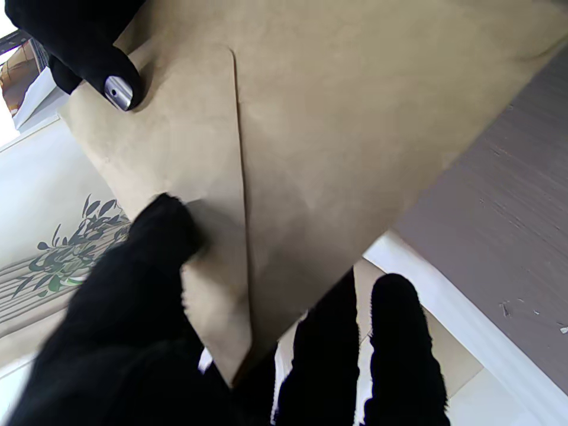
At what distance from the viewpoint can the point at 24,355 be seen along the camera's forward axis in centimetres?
46.6

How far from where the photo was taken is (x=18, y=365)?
455 mm

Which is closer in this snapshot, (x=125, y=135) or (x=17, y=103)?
(x=125, y=135)

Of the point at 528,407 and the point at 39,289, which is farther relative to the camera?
the point at 39,289

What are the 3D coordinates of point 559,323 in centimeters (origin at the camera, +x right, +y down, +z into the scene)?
(27.9, 11.4, 37.0)

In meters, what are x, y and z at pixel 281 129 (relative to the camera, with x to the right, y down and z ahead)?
(-0.001, -0.029, 0.113)

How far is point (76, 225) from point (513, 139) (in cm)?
79.0

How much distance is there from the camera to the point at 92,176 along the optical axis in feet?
2.590

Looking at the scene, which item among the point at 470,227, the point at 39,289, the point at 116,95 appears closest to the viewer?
the point at 116,95

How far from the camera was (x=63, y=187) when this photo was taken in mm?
779

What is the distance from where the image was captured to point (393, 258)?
1.731ft

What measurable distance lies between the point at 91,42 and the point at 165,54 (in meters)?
0.034

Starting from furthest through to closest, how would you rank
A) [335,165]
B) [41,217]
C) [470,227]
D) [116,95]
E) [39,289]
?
[41,217], [39,289], [470,227], [116,95], [335,165]

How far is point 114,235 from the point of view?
662 millimetres

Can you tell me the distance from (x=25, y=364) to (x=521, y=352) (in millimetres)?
706

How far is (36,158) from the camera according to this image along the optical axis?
0.860 m

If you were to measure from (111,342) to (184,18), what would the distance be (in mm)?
158

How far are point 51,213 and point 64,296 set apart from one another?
29.8cm

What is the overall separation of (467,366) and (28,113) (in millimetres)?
2680

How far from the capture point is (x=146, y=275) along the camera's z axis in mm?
69

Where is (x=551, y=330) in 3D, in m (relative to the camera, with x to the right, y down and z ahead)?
(0.281, 0.125, 0.383)

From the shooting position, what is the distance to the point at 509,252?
380 millimetres

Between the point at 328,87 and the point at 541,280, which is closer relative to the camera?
the point at 328,87
